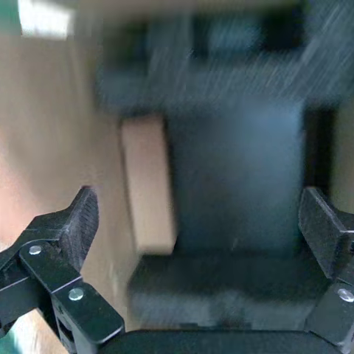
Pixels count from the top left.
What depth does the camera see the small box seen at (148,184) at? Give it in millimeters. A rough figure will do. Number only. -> 424
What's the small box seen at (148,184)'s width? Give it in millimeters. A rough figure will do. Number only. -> 61
